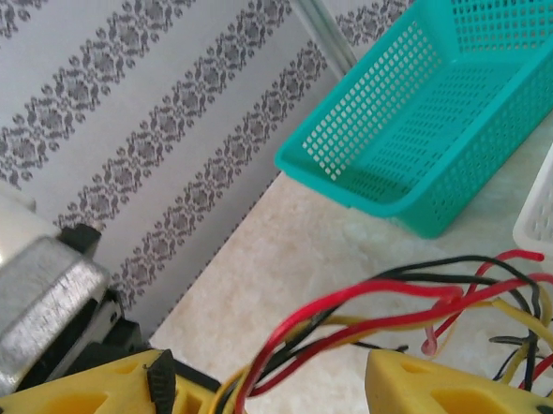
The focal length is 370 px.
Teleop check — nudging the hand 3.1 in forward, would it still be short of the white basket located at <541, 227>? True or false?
true

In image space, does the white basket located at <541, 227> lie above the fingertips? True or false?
True.

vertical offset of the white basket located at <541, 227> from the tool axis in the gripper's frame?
Go 1.9 in down.

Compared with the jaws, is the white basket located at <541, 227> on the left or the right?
My answer: right.

